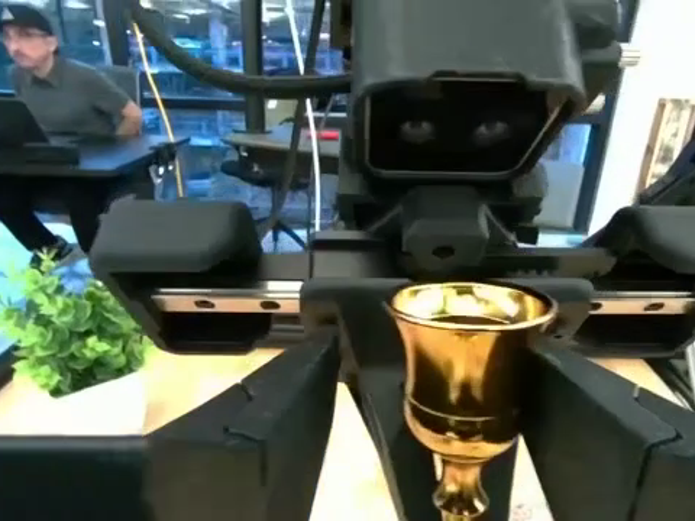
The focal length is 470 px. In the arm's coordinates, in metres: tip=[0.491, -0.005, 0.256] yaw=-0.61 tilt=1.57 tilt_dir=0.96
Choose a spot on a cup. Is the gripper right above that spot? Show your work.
Cup: at (468, 361)
Spot straight below the gripper: (421, 347)
Gap right in the picture ~ 0.007 m
Gap up in the picture ~ -0.017 m
Picture right, in the arm's axes = (cos(yaw), sin(yaw)) = (cos(-0.61), sin(-0.61)) = (0.820, -0.573)
Picture up, in the arm's axes = (-sin(yaw), cos(yaw)) = (0.573, 0.820)
Move = gap right * picture right + gap up * picture up = 0.007 * (0.820, -0.573) + (-0.017) * (0.573, 0.820) = (-0.004, -0.018) m
Target = tip + move = (0.491, -0.005) + (-0.004, -0.018) = (0.487, -0.023) m
Length of the move = sqrt((-0.004)**2 + (-0.018)**2) = 0.018 m
Lined up (within 0.02 m)? 0.018 < 0.02, so yes
